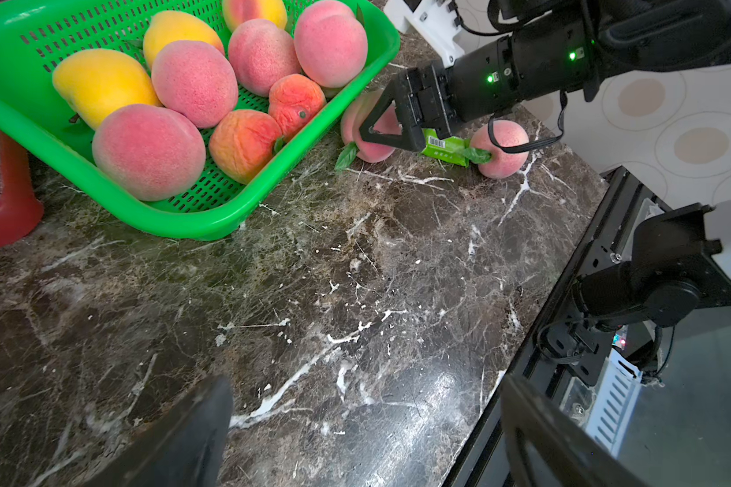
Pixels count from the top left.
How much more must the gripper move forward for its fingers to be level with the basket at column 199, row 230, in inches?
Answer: about 4.7 inches
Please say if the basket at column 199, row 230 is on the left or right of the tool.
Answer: left
